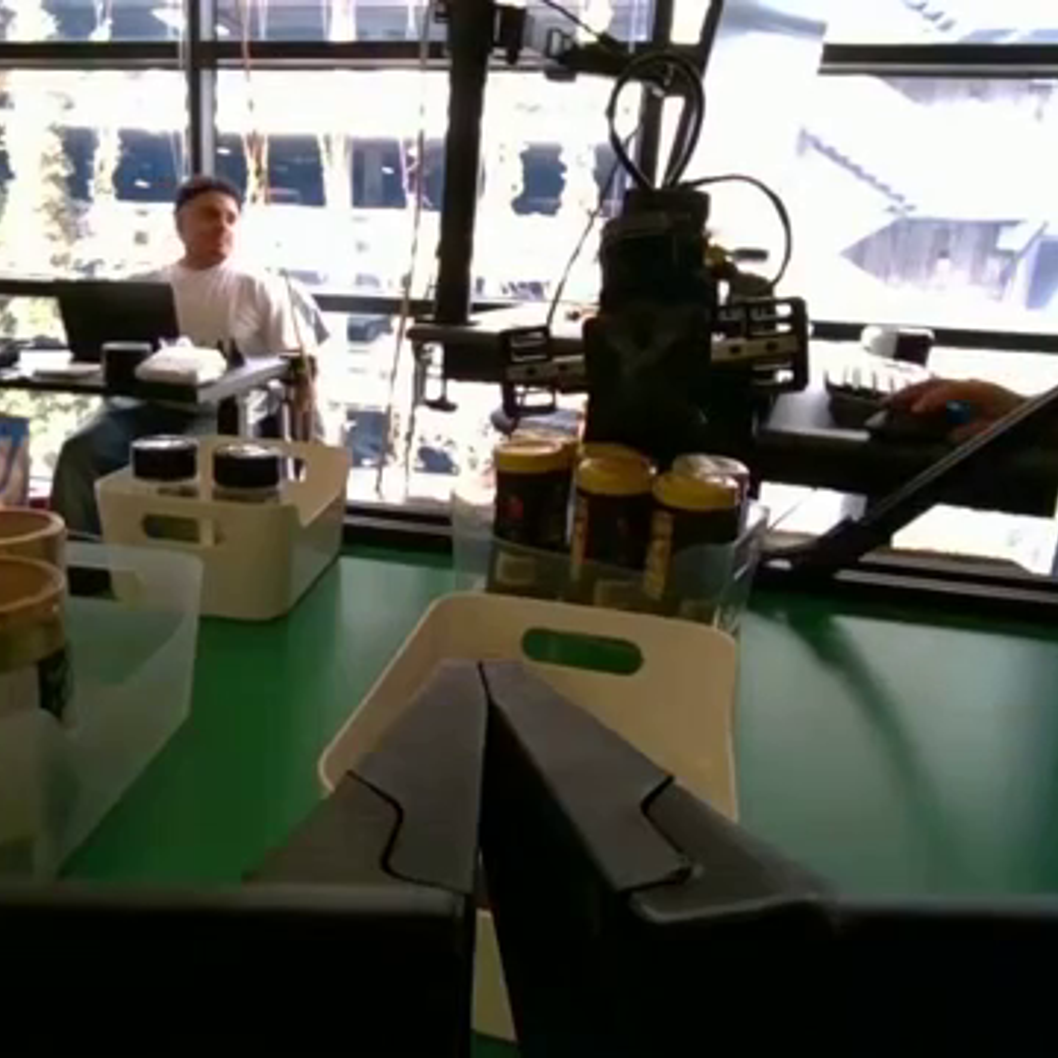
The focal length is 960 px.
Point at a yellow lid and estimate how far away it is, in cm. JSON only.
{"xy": [606, 474], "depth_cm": 59.2}
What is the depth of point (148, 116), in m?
3.122
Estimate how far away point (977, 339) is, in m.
3.294
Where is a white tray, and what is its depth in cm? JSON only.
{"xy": [268, 545], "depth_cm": 60.7}
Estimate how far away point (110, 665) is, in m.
0.510
